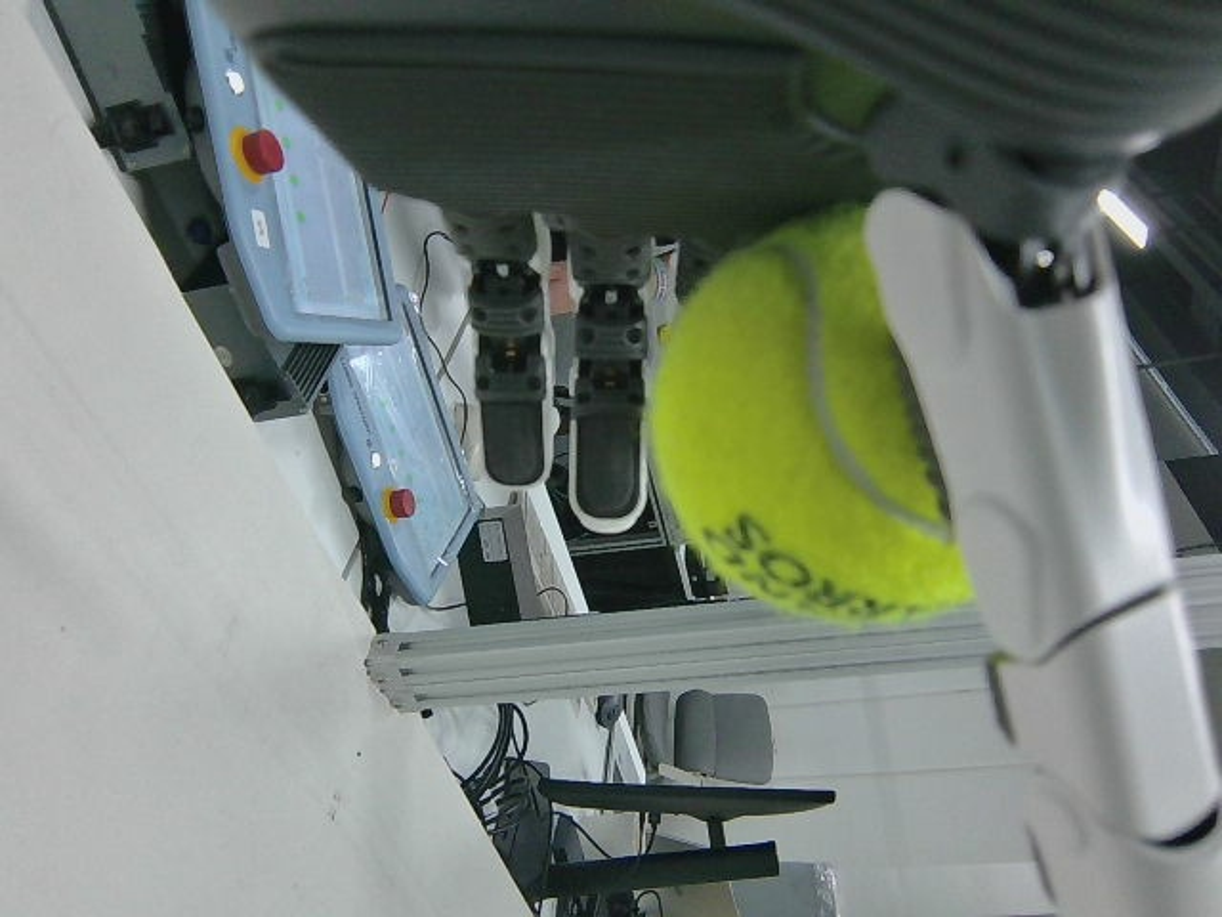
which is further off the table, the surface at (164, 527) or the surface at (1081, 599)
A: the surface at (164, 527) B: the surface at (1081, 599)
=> B
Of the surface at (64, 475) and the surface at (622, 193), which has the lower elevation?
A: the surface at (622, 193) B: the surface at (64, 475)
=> B
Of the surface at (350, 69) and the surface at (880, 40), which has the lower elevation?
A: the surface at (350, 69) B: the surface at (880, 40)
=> A
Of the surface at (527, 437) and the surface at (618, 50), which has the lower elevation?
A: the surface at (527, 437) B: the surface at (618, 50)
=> A
